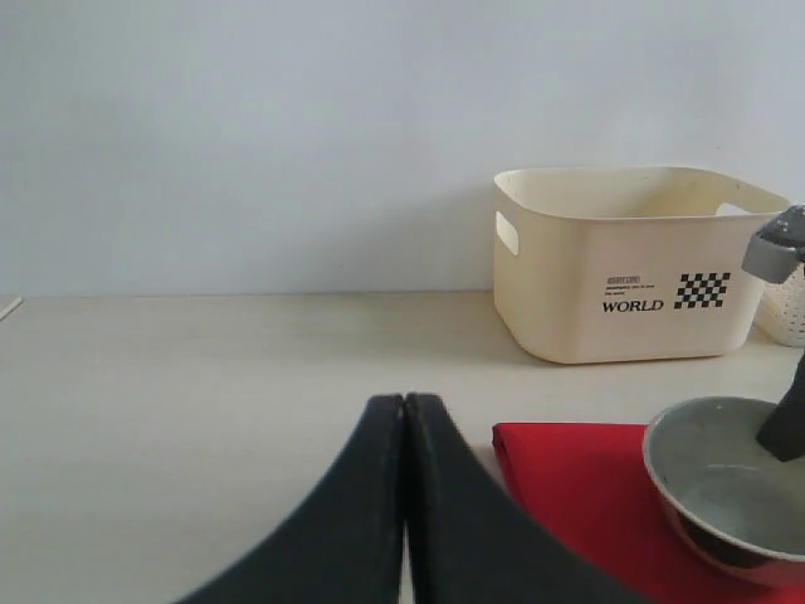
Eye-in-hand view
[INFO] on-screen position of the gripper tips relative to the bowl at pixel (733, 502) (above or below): above
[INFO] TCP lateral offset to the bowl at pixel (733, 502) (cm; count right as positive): +20.8
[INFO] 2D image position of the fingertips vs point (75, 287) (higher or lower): lower
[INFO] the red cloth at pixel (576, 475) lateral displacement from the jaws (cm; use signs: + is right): +11.7
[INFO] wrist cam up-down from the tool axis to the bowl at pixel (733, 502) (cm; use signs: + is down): +20.1
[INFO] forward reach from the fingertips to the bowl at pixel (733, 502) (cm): 21.7
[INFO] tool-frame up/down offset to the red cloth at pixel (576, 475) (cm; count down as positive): +20.1
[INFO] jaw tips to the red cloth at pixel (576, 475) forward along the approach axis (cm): 24.4
